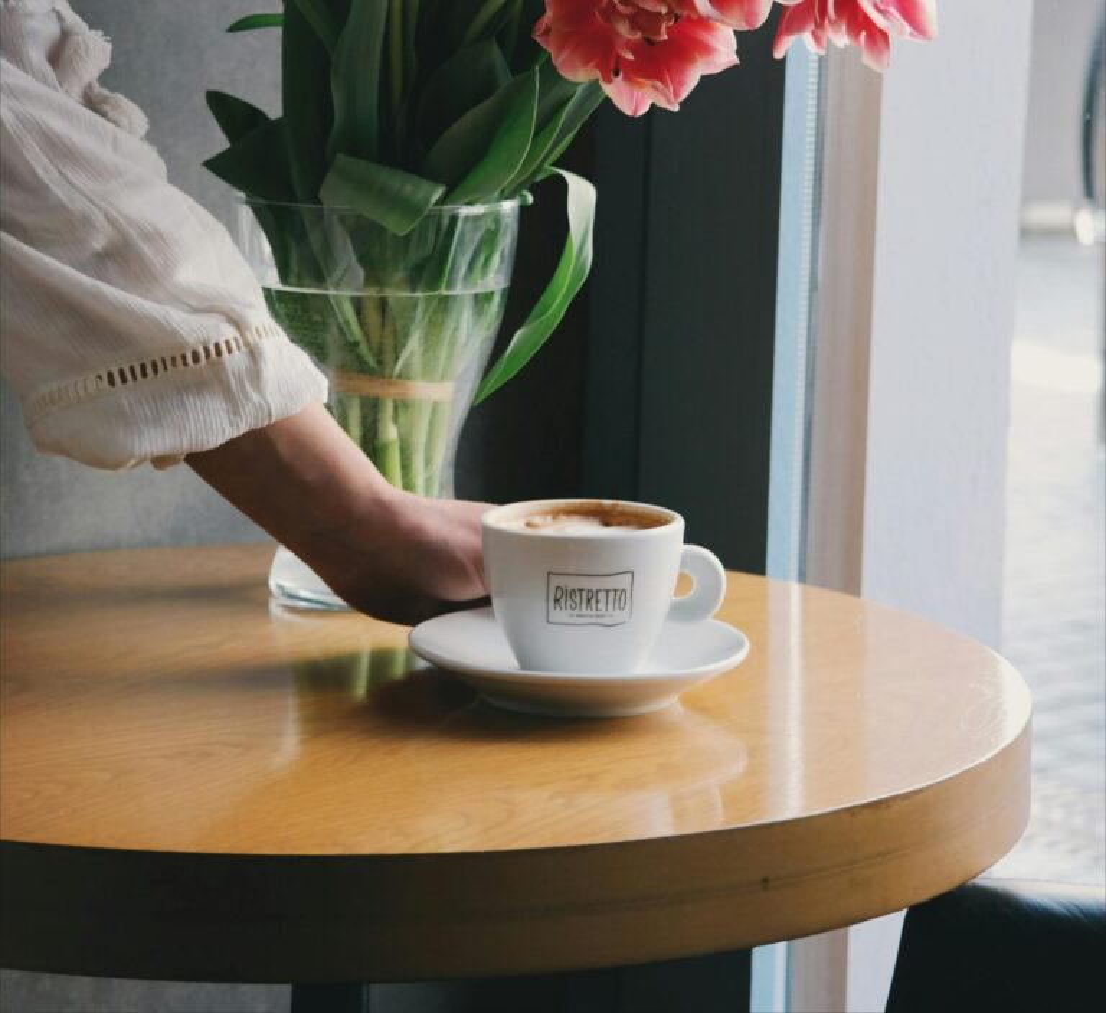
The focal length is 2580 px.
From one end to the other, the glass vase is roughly 0.204 m.
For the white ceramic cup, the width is 0.079 m.
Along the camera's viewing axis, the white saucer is 1.175 m out.
